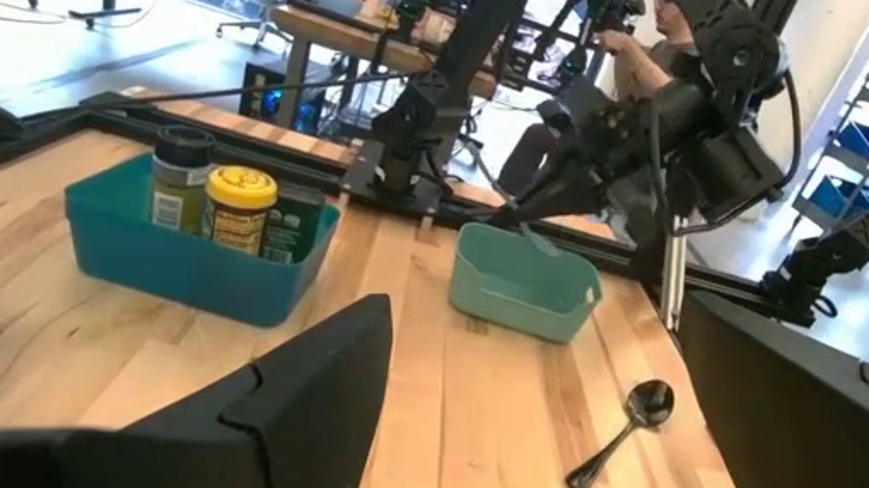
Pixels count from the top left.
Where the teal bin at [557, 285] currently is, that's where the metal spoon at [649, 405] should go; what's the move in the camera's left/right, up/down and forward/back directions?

69 millimetres left, 94 millimetres up and 135 millimetres forward

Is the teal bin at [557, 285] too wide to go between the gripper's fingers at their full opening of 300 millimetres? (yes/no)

no

